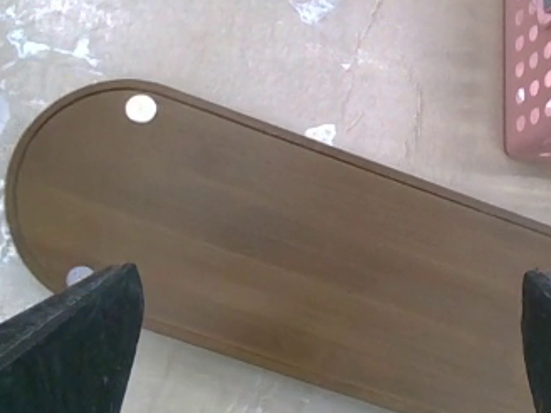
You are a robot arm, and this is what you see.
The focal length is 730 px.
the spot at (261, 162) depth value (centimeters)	34
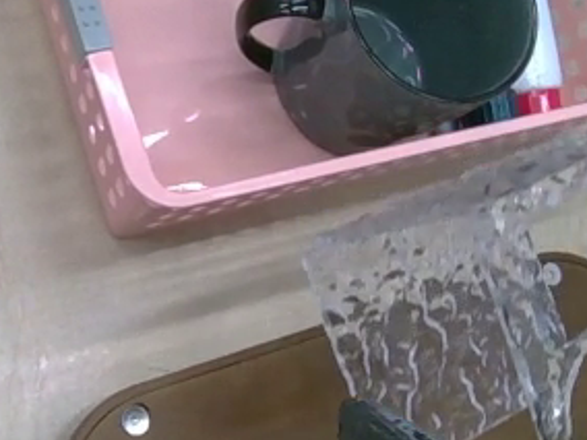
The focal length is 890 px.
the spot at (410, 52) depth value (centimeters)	40
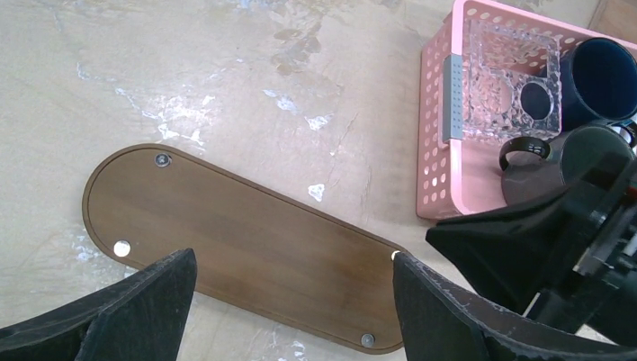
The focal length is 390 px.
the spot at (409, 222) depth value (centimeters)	40
